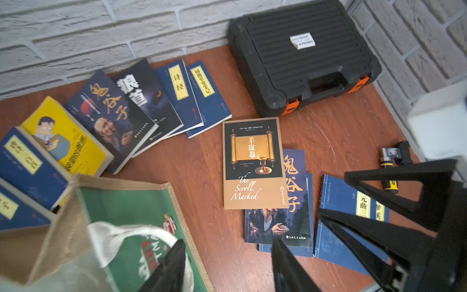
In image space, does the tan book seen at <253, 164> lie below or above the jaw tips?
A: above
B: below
A
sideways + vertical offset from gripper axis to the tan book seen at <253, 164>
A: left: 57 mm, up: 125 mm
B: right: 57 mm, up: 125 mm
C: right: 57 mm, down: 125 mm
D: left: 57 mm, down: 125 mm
C
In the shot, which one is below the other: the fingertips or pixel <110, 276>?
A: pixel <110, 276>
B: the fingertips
A
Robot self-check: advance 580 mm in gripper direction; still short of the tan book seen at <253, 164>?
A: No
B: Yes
A
